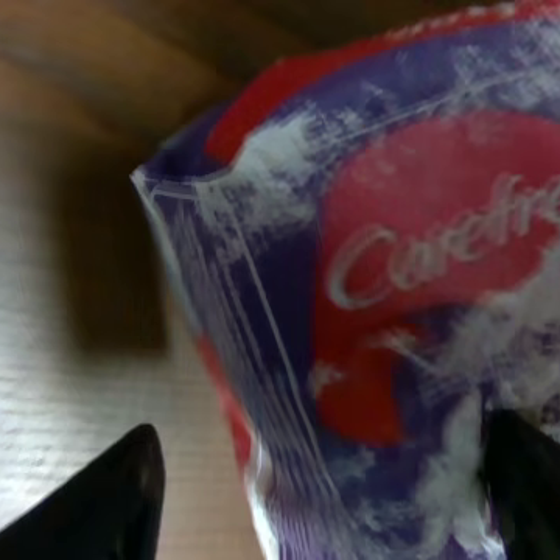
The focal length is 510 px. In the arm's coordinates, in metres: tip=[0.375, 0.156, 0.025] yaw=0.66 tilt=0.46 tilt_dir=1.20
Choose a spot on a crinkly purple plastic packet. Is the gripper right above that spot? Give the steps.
Crinkly purple plastic packet: pixel (473, 218)
Going straight down, the gripper lands at: (310, 463)
Gap right in the image ≈ 0.013 m
Gap up in the image ≈ 0.048 m
Image right, in the arm's axes = (cos(yaw), sin(yaw)) = (cos(0.66), sin(0.66)) = (0.790, 0.613)
Image up, in the arm's axes = (-sin(yaw), cos(yaw)) = (-0.613, 0.790)
Move = gap right * image right + gap up * image up = 0.013 * (0.790, 0.613) + 0.048 * (-0.613, 0.790) = (-0.019, 0.046) m
Goal = tip + move = (0.375, 0.156) + (-0.019, 0.046) = (0.356, 0.202) m
Length of the move = sqrt((-0.019)^2 + 0.046^2) = 0.050 m
Lined up (within 0.02 m)? 0.050 >= 0.02, so no
